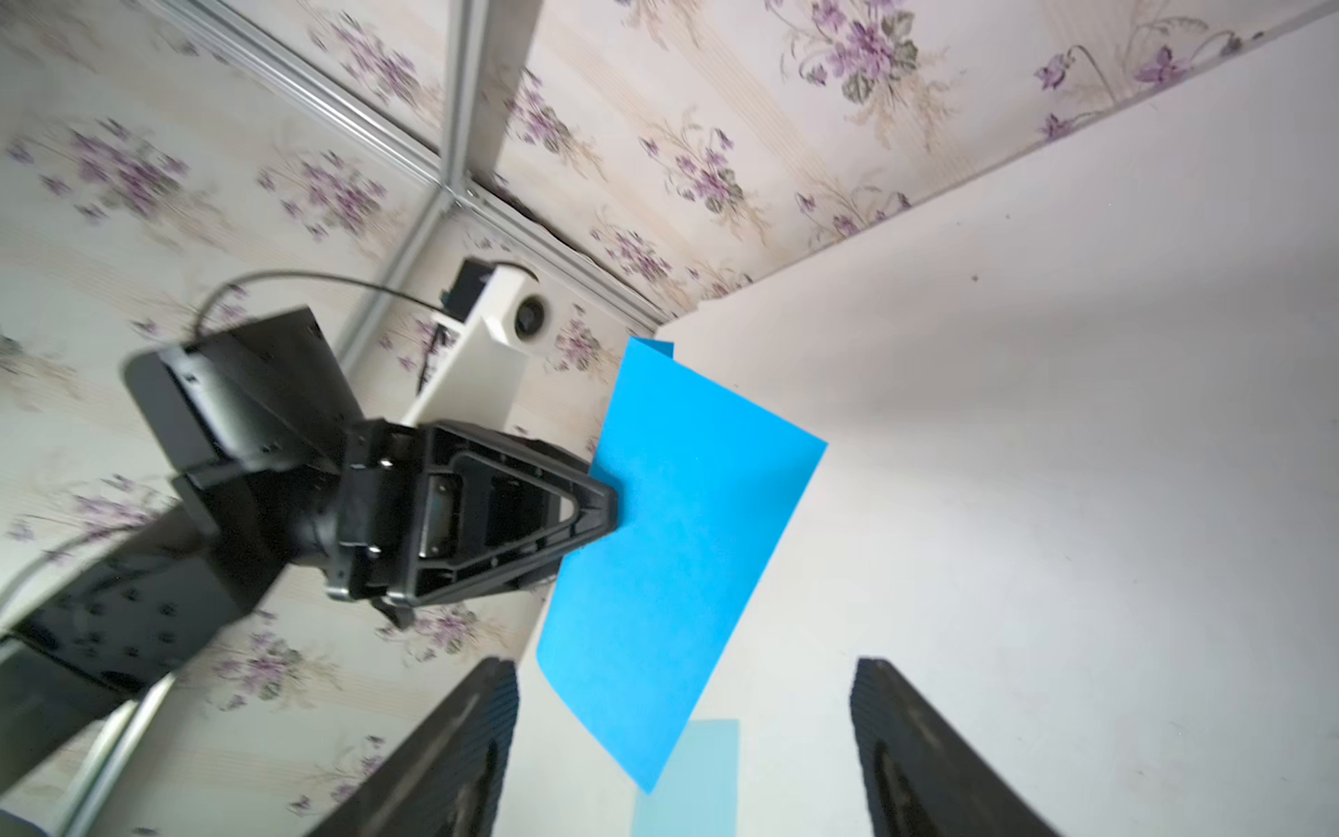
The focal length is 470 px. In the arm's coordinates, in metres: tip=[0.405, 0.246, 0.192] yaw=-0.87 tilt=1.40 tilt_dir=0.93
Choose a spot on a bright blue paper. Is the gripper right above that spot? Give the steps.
Bright blue paper: at (708, 466)
Where the gripper would land: (1091, 814)
Error right in the picture ≈ -0.003 m
Error up in the picture ≈ 0.065 m
Picture right, in the arm's axes = (cos(yaw), sin(yaw)) = (cos(-0.87), sin(-0.87)) = (0.645, -0.764)
Picture up, in the arm's axes = (-sin(yaw), cos(yaw)) = (0.764, 0.645)
Move = error right * picture right + error up * picture up = -0.003 * (0.645, -0.764) + 0.065 * (0.764, 0.645) = (0.048, 0.044) m
Target = tip + move = (0.405, 0.246) + (0.048, 0.044) = (0.453, 0.290) m
Length of the move = sqrt(0.048^2 + 0.044^2) = 0.065 m
Lined up (within 0.02 m)? 0.065 >= 0.02, so no
